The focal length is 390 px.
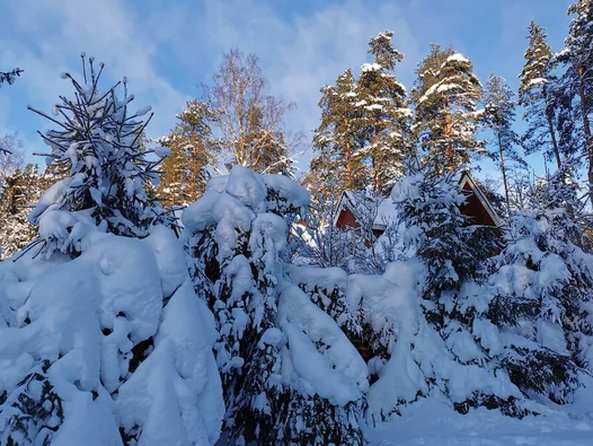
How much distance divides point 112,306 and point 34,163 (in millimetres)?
30206

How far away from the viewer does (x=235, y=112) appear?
15.2 m

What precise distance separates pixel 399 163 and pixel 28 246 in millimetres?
18999

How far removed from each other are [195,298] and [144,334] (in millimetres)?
476

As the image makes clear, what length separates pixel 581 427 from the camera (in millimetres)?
5371

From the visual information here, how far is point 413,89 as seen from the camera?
2649 centimetres

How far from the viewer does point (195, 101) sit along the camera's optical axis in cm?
2236

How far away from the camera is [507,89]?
89.5 feet

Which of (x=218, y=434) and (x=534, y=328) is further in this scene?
(x=534, y=328)

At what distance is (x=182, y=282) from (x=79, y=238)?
2.79 feet

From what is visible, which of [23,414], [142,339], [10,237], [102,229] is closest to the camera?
[23,414]

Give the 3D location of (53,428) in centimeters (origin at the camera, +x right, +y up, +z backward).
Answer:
(-133, -112, -213)

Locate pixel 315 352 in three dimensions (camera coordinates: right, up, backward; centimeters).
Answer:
(22, -153, -462)

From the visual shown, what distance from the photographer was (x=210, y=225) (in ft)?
17.0

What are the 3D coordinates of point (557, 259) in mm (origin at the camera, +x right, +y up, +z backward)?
(5422, -741, -8100)

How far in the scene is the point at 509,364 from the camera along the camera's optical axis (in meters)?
6.05

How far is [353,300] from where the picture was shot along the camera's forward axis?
20.2 ft

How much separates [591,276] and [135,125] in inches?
372

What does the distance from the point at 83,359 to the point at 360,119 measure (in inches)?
829

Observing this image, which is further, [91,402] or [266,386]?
[266,386]

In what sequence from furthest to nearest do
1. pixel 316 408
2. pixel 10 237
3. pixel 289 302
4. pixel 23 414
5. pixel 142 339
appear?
pixel 10 237 → pixel 289 302 → pixel 316 408 → pixel 142 339 → pixel 23 414

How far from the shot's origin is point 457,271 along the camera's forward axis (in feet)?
21.2
